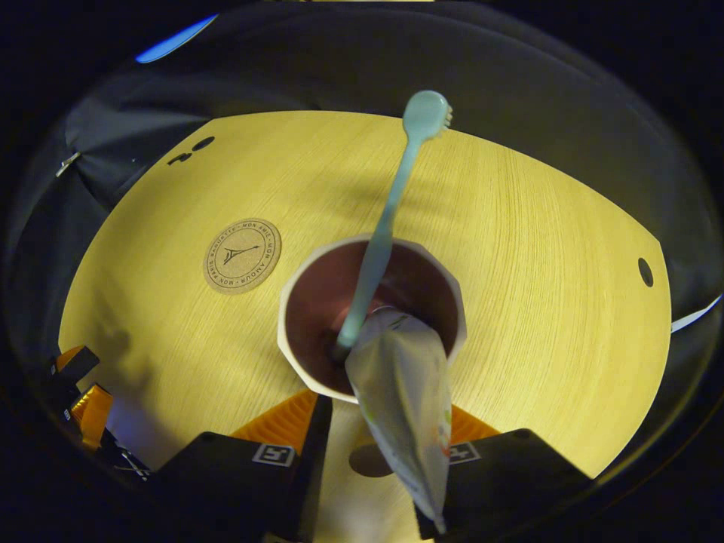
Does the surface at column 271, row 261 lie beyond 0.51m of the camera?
no

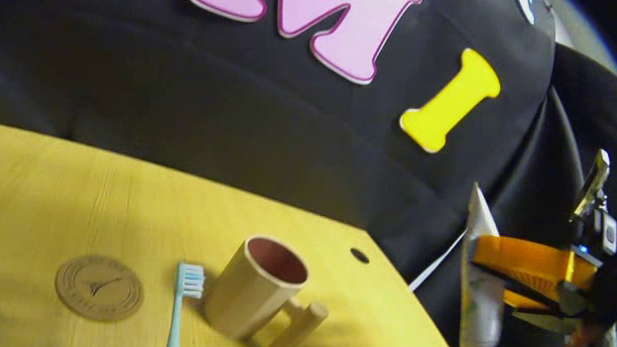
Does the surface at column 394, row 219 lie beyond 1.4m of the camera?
no

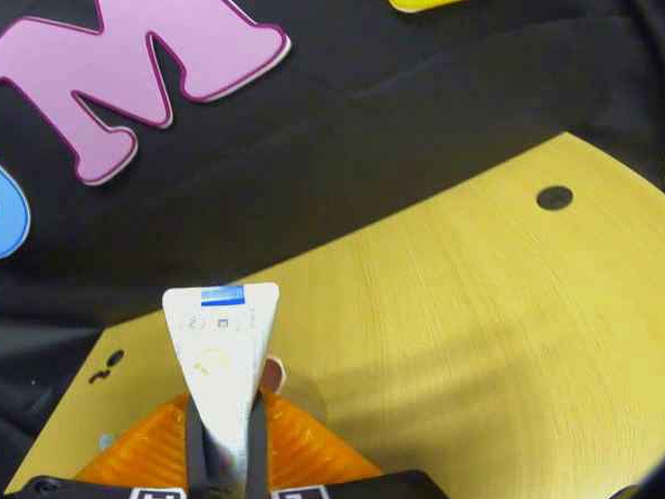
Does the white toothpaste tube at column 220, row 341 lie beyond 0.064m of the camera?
yes

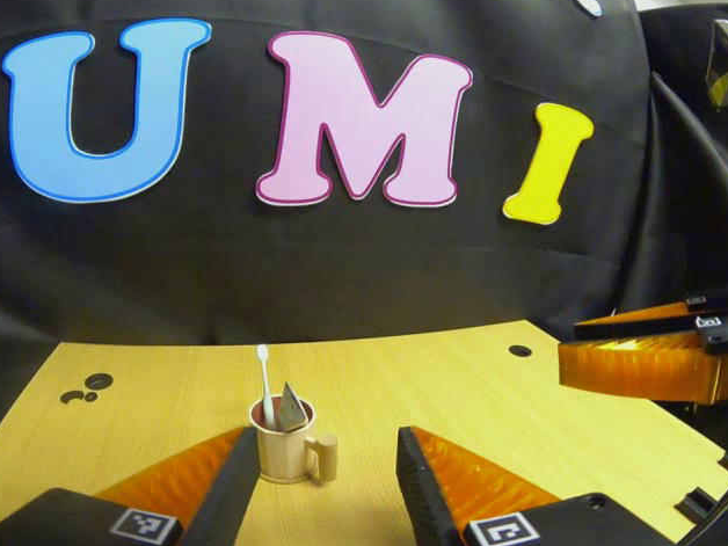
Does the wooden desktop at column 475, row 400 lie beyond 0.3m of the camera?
yes

